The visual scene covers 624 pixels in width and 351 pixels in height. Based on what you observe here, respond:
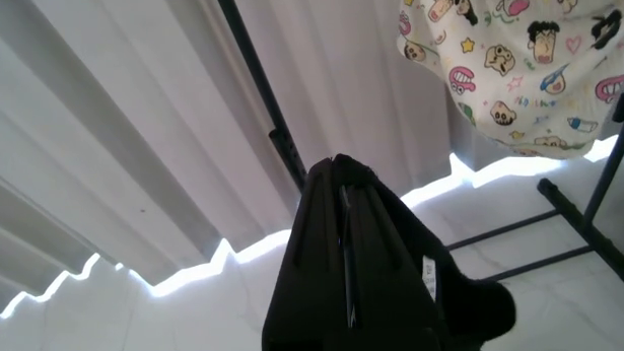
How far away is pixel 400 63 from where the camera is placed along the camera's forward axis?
101.3 centimetres

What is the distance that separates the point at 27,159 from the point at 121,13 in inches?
23.08

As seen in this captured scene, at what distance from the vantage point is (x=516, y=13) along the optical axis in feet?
1.59

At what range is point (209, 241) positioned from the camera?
4.441 feet

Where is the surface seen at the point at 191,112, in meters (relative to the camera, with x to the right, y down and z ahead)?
(-0.364, -0.192, 0.991)

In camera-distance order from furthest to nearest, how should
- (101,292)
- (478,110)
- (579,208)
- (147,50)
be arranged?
(101,292) → (579,208) → (147,50) → (478,110)

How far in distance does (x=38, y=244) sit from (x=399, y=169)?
4.877ft

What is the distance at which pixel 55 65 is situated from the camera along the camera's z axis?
830 mm

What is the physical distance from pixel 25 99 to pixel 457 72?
1074 mm

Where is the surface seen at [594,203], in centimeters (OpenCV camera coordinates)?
(76.0, 7.5, 89.0)

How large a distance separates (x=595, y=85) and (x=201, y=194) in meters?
1.12

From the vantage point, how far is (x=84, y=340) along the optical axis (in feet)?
4.04

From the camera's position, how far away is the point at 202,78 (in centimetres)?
92.4

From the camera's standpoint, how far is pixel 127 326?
121.8 cm

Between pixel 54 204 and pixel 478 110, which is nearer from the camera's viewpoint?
pixel 478 110

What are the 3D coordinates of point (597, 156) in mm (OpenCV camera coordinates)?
(978, -64, 1135)

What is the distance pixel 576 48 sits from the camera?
18.11 inches

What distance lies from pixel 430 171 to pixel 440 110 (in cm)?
24.1

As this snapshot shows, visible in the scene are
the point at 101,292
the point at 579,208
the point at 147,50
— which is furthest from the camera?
the point at 101,292

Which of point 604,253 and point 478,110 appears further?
point 604,253

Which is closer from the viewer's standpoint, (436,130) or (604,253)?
(604,253)

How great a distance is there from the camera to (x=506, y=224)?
1.07 m

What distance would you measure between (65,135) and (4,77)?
19.8 cm
